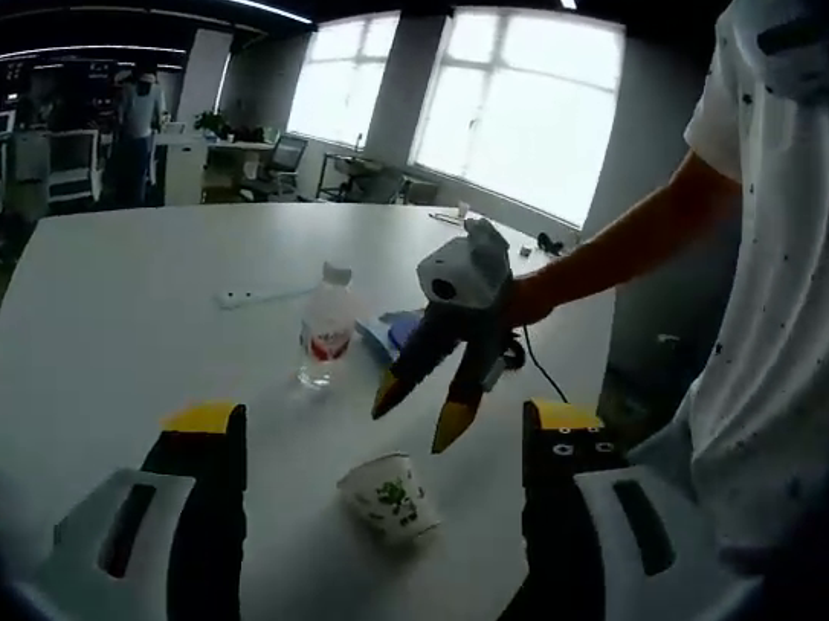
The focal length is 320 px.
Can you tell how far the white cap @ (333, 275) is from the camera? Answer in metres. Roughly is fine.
0.34 metres.
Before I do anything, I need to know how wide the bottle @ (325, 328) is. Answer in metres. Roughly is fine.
0.06 metres.
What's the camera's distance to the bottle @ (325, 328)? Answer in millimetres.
345 millimetres.
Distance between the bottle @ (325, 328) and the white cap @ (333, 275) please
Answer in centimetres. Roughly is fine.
6 centimetres.
